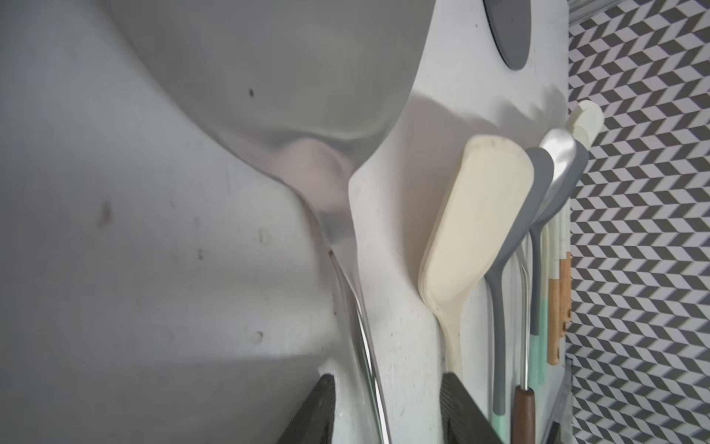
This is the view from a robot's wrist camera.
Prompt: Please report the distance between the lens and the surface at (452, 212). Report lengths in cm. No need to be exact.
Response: Around 13 cm.

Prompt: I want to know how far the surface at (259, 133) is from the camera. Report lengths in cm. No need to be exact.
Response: Around 8 cm.

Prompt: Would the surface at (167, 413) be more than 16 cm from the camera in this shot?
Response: No.

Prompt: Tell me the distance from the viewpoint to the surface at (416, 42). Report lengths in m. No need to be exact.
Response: Around 0.14 m.

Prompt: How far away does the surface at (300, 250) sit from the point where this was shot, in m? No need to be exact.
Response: Around 0.09 m.

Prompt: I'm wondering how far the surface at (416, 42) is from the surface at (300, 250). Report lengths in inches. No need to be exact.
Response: Around 5 in.

